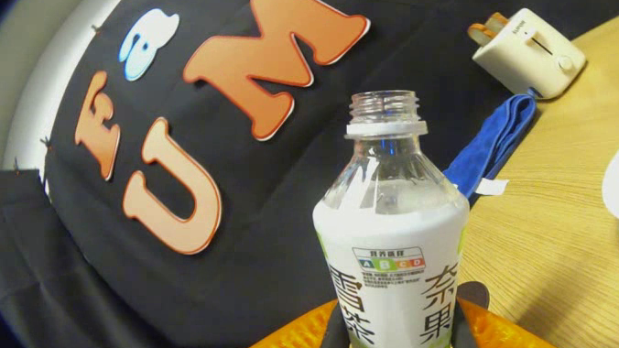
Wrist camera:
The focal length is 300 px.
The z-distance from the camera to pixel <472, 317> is 9.7 centimetres.
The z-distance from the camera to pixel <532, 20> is 31.7 centimetres.
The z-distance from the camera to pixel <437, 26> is 51.0 centimetres.
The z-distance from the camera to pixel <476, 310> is 10.1 centimetres.
